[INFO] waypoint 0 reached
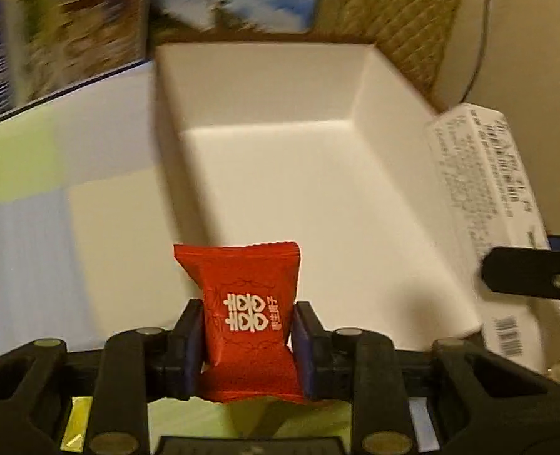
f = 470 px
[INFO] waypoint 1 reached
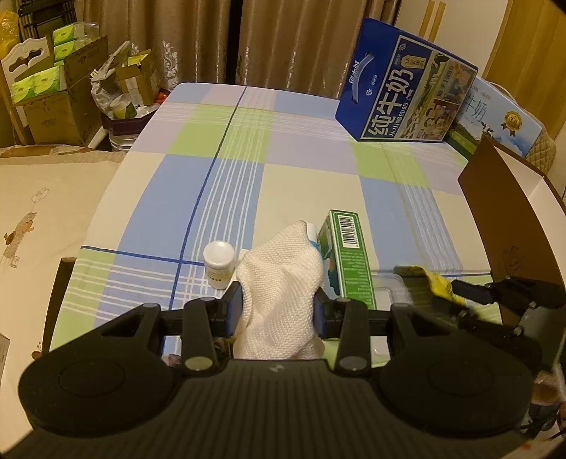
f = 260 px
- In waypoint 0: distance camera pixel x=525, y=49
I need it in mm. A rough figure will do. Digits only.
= 725
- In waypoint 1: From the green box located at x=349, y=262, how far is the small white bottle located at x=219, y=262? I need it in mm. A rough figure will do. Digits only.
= 110
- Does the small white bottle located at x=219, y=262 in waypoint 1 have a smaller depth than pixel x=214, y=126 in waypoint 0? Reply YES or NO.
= YES
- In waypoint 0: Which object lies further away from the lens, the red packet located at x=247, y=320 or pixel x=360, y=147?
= pixel x=360, y=147
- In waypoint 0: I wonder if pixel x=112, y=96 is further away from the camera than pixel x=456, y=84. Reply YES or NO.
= NO
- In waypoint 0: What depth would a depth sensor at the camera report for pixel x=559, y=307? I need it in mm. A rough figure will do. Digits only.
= 170
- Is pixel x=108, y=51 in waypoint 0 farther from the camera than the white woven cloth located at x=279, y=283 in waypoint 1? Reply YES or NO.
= YES
